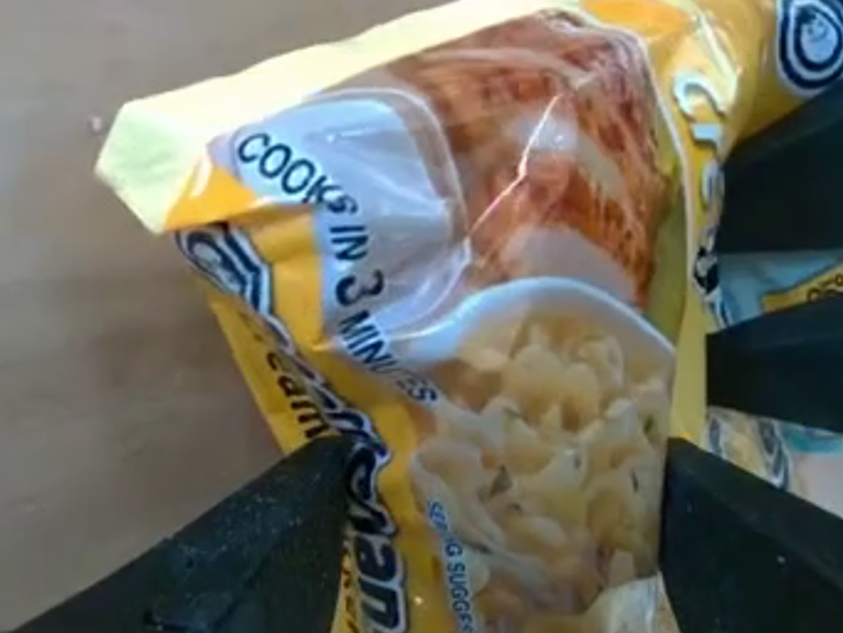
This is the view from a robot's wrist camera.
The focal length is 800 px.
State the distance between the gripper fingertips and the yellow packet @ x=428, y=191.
About 45 millimeters straight-line.
